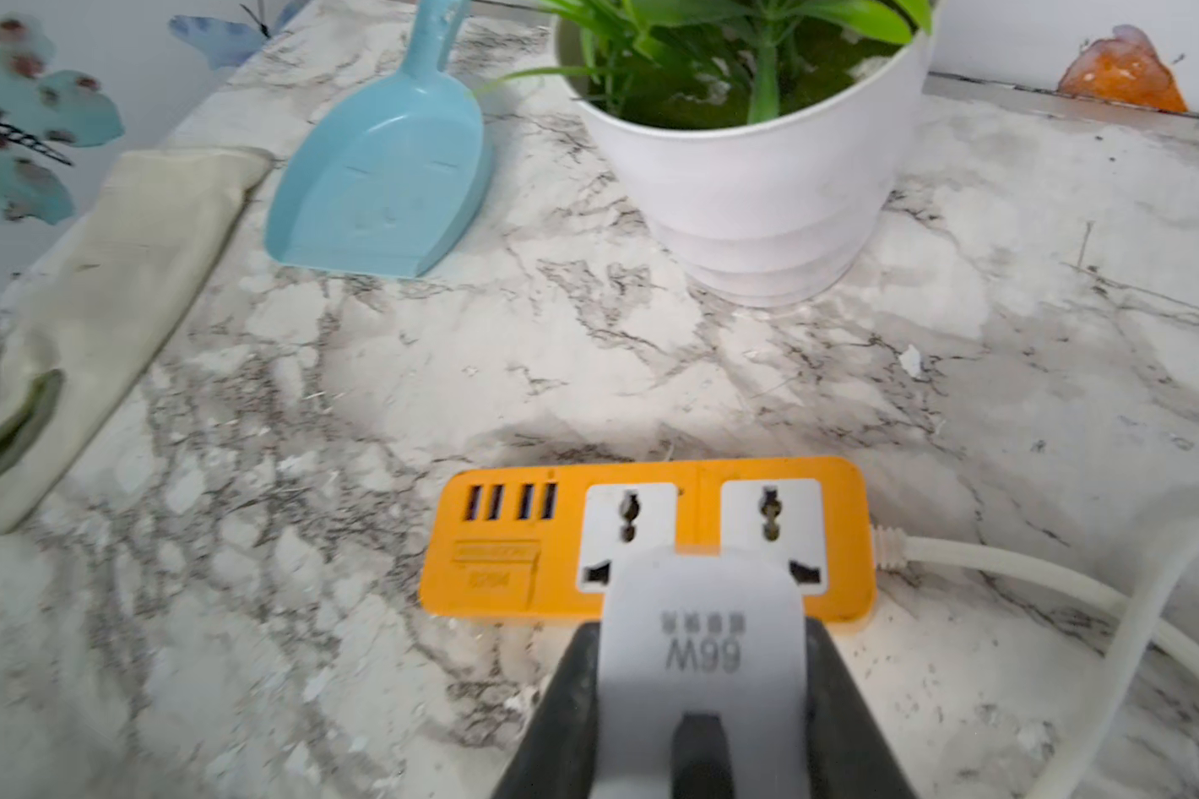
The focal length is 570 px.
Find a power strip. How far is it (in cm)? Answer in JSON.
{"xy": [536, 534], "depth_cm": 20.1}
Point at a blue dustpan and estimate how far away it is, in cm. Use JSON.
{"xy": [384, 182], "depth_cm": 36.3}
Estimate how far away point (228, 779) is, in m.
0.215
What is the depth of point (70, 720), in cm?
24.1
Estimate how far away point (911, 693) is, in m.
0.180
